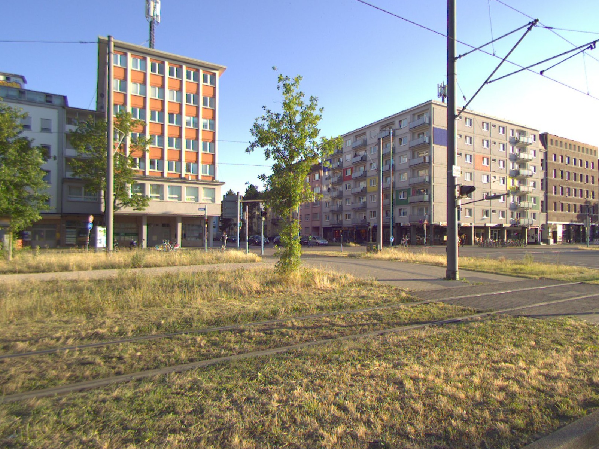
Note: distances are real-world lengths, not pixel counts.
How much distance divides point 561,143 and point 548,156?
613 cm

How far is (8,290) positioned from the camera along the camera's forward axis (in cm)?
929

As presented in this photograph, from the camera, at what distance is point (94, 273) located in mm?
12316

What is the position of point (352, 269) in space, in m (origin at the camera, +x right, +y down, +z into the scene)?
(1.89, 1.54, 13.01)

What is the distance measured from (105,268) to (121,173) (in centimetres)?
2581

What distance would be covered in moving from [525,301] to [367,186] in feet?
197

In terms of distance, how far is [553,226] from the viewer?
7188 cm

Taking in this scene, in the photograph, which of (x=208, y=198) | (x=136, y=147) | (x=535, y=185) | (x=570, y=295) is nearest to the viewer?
(x=570, y=295)

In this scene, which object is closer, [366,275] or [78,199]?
[366,275]

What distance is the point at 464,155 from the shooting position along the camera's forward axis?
5901cm

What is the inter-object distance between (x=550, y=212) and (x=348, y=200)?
3929cm

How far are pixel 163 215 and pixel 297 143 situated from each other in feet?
145

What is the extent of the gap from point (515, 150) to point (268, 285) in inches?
2814

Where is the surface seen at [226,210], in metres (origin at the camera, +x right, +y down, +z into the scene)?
(-8.17, -1.50, 41.30)

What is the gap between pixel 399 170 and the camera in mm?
60218

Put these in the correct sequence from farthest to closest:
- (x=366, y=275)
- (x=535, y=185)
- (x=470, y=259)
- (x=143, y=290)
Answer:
(x=535, y=185)
(x=470, y=259)
(x=366, y=275)
(x=143, y=290)

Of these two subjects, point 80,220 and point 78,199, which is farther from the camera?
point 80,220

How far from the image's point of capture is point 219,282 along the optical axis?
1057 centimetres

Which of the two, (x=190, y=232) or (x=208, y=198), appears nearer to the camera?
(x=208, y=198)

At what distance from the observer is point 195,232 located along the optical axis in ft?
176

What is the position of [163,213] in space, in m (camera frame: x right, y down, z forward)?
(-18.54, -1.47, 50.55)

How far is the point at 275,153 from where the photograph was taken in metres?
10.4

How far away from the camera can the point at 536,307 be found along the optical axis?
285 inches
